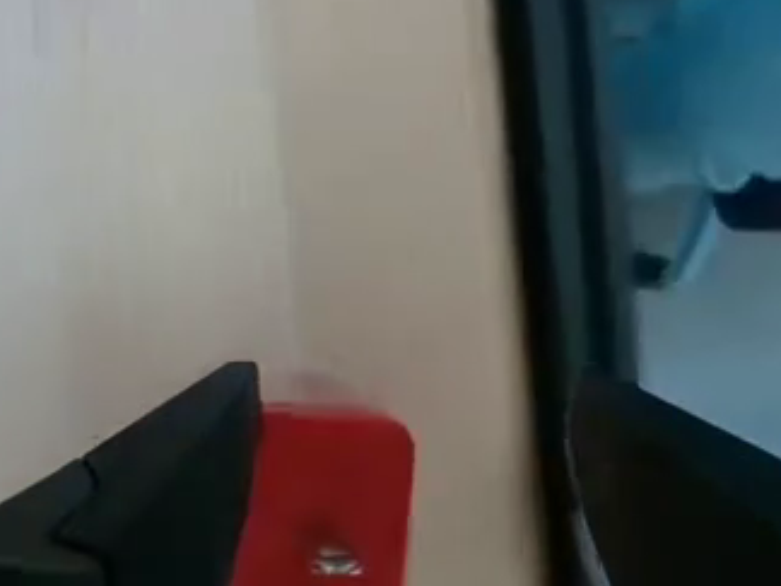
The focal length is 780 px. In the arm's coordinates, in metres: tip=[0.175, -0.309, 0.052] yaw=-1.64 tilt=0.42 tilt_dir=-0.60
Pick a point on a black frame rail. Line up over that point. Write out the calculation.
Black frame rail: pixel (538, 184)
Where the gripper would land: (323, 355)
Error right in the image ~ 0.049 m
Error up in the image ~ 0.037 m
Image right, in the arm's axes = (cos(yaw), sin(yaw)) = (cos(-1.64), sin(-1.64)) = (-0.069, -0.998)
Image up, in the arm's axes = (-sin(yaw), cos(yaw)) = (0.998, -0.069)
Move = error right * image right + error up * image up = 0.049 * (-0.069, -0.998) + 0.037 * (0.998, -0.069) = (0.034, -0.051) m
Goal = tip + move = (0.175, -0.309) + (0.034, -0.051) = (0.209, -0.360) m
Length of the move = sqrt(0.034**2 + (-0.051)**2) = 0.061 m
Lined up already (within 0.02 m)? 0.061 >= 0.02, so no
